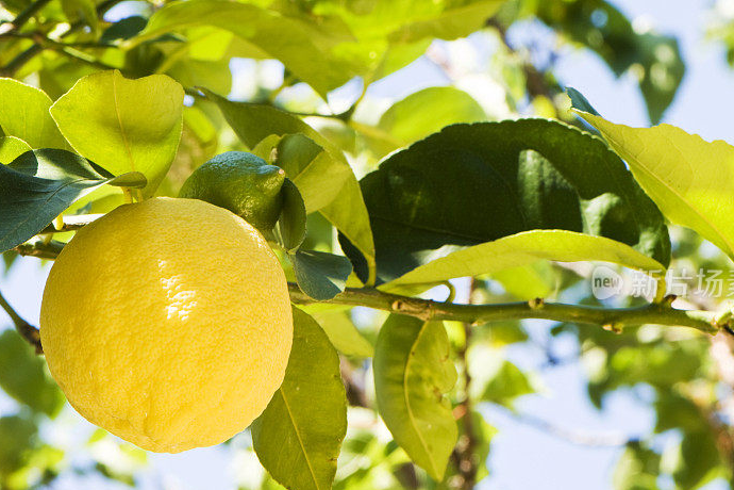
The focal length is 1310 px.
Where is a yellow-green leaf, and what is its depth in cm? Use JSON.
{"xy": [526, 256], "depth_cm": 40.1}
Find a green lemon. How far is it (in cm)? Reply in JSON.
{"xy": [239, 188], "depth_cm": 35.9}
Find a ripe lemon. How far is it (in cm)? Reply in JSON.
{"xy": [167, 324], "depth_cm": 32.8}
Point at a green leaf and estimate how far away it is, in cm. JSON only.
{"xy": [503, 193], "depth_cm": 43.2}
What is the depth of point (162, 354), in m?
0.327
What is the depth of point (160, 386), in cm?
32.7
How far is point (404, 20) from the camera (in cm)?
57.3
